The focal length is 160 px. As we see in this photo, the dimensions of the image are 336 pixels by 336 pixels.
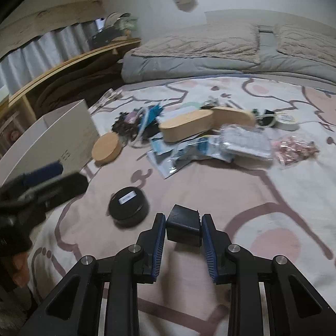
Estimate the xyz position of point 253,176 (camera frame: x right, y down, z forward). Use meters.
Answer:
(0.099, 0.009, 0.167)

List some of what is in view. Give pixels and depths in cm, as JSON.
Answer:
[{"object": "small black box", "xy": [183, 229], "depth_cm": 10.8}, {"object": "tin", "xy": [128, 207], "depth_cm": 17.2}, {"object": "pink cartoon bedspread", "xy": [273, 207], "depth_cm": 13.1}]

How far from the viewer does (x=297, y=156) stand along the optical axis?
0.161m

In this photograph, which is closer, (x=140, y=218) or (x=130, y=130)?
(x=140, y=218)

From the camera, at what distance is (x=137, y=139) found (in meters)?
0.281

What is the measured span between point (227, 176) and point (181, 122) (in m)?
0.104

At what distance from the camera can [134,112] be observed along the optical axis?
35.4 centimetres

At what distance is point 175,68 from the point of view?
69.2 cm

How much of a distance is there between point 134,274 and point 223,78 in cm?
50.1

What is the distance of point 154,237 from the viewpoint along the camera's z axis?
0.086 metres

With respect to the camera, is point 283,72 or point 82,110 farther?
point 283,72

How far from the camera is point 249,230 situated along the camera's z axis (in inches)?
4.87

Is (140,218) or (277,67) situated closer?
(140,218)

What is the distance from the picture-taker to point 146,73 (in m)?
0.763

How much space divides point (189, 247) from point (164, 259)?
2.7 centimetres

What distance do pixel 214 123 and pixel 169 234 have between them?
20.7 centimetres

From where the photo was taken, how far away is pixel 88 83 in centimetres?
65.3

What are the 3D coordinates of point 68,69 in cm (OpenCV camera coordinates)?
(-56.2, -54.3, 62.9)
